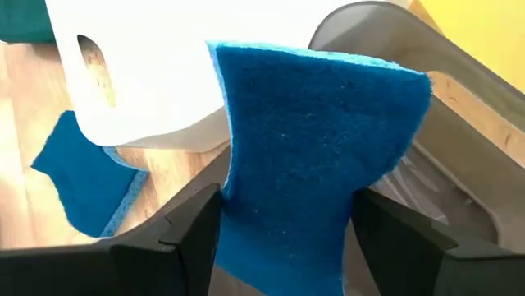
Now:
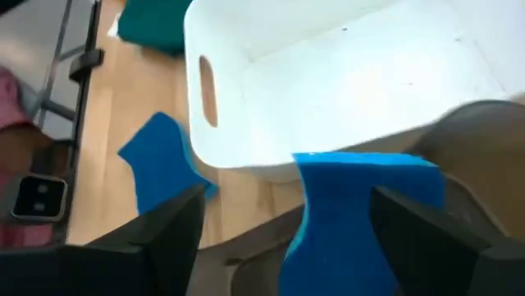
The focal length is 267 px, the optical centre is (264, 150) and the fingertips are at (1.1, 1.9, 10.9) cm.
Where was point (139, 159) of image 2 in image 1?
[58, 167]
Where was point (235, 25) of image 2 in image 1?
out of view
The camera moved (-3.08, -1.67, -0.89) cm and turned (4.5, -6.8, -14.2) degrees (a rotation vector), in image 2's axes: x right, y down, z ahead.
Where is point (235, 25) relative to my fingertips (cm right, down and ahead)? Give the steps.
In image 1: out of view, so can't triangulate
Depth ≈ 23.0 cm
Right of the camera ≈ -2.4 cm
Down from the camera ≈ -10.9 cm
Offset = (right, down, depth) - fingertips = (-2.4, -10.9, 23.0) - (1.1, 1.9, 10.9) = (-3.5, -12.8, 12.1) cm
Would the fingertips close on that exact spot? no
